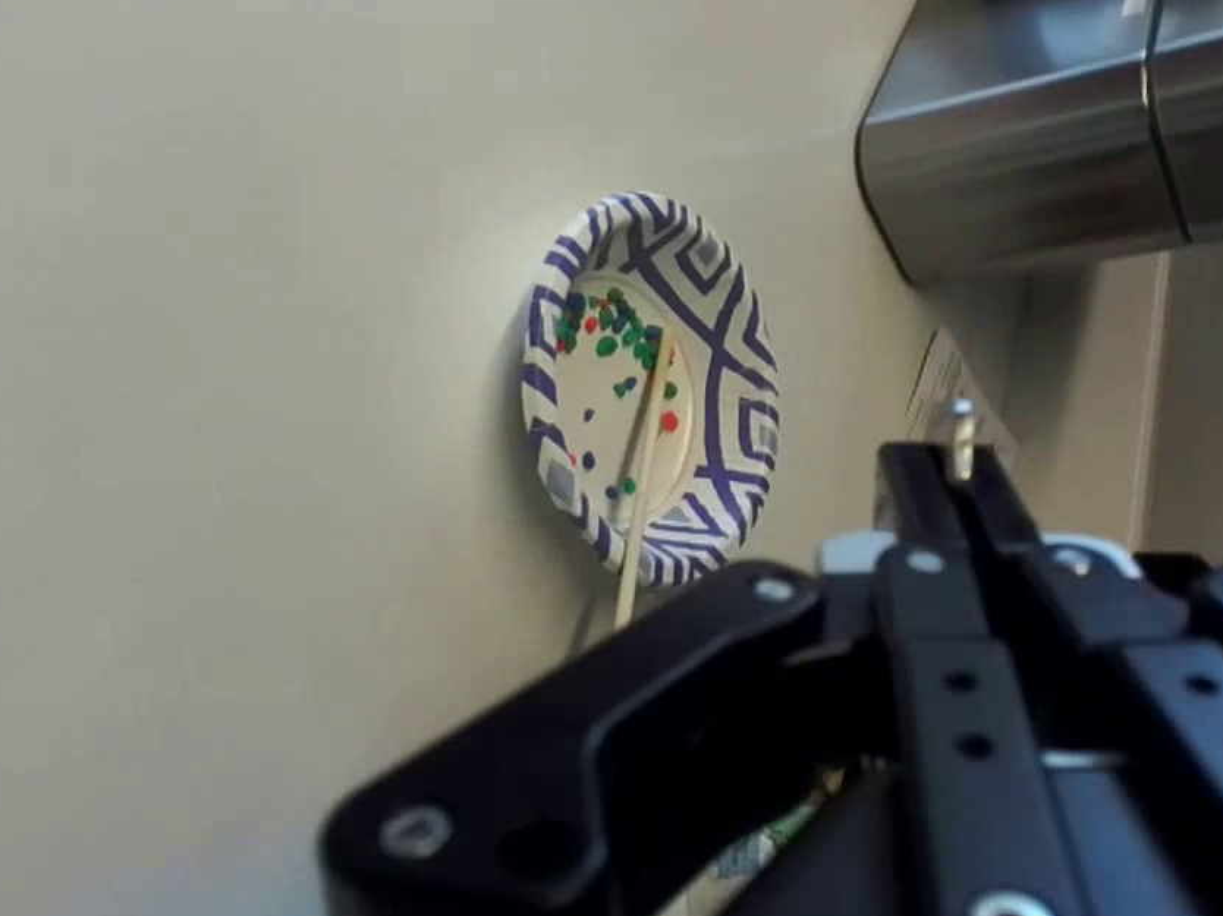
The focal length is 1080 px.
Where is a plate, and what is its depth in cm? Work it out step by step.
Location: (641, 280)
Opposite edges: (650, 194), (650, 586)
Size in the image = 586 - 194 = 392 px
Actual size: about 14.5 cm
Distance = focal length * actual size / size in the image = 1080 * 14.5 / 392 = 39.9 cm
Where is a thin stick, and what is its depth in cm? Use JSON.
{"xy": [653, 386], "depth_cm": 43.9}
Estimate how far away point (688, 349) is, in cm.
46.1
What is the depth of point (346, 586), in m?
0.324
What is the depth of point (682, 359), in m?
0.461
